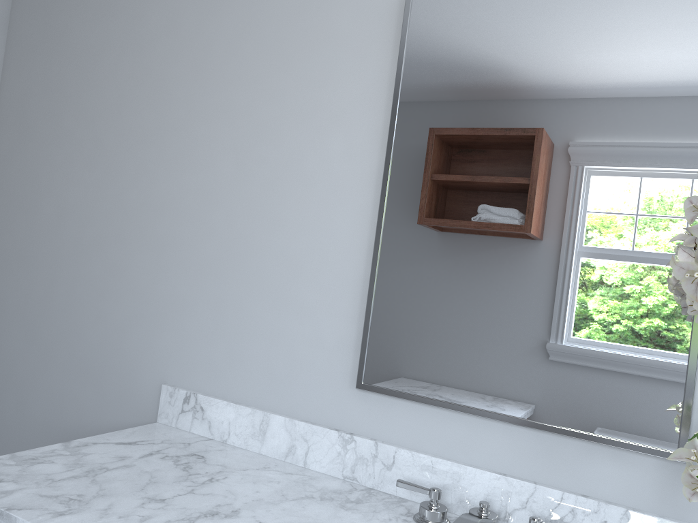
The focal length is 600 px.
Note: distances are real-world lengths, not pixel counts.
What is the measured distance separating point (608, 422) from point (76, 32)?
201 centimetres

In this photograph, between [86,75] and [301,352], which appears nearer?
[301,352]

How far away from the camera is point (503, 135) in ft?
4.36

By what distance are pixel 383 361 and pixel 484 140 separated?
0.56 metres

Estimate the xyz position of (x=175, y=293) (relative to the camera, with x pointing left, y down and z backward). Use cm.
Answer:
(51, 9, -176)

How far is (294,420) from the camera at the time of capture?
152 centimetres

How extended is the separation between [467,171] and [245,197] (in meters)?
0.63

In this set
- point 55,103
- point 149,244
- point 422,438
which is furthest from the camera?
point 55,103

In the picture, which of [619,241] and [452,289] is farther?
[452,289]

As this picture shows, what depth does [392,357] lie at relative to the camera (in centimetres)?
141

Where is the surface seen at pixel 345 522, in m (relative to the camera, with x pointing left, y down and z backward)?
(0.01, 0.52, -1.20)

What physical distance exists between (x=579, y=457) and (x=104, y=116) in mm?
1698

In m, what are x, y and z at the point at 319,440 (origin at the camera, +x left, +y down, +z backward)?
(0.07, 0.44, -1.49)

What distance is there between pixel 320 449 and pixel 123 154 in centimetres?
111

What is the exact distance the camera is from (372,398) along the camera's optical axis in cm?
145

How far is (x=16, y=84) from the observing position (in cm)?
219

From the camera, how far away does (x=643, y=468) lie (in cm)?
118

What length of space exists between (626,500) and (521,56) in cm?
95

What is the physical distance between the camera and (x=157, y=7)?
189cm

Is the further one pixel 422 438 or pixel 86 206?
pixel 86 206

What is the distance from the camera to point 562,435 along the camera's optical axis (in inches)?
48.2

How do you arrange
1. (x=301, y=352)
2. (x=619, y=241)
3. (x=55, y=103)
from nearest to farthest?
(x=619, y=241), (x=301, y=352), (x=55, y=103)

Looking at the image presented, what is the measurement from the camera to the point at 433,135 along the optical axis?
1406mm
